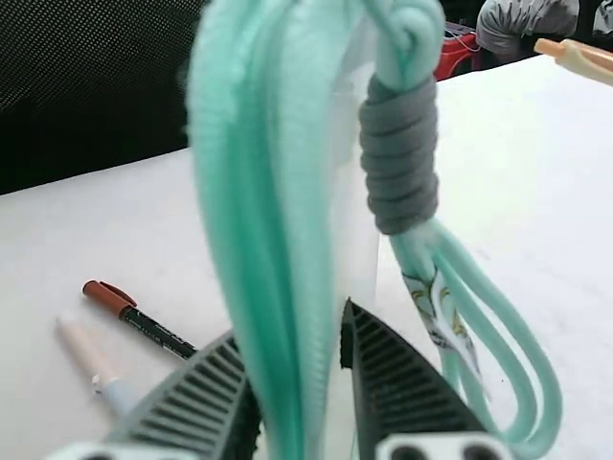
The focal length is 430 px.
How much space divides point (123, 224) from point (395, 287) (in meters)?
0.246

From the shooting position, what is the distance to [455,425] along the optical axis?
0.081 meters

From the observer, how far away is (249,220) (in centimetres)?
9.7

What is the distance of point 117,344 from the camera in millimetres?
297

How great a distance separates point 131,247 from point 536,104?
1.436 feet

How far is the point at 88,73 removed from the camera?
18.82 inches

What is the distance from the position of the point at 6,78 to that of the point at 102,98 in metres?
0.094

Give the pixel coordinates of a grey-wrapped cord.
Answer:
[400, 154]

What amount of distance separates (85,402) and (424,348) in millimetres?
210

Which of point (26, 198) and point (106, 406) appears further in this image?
point (26, 198)

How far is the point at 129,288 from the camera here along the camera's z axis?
33.3 cm

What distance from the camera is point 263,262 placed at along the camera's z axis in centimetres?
9.9

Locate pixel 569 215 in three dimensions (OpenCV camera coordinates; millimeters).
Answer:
(210, -14, 349)

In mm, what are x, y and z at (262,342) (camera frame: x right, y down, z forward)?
(-11, 26, 103)

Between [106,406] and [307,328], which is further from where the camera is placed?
[106,406]

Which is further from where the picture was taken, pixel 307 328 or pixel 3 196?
pixel 3 196

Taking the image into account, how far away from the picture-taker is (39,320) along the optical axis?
1.049 feet

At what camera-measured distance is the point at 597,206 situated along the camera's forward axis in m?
0.352
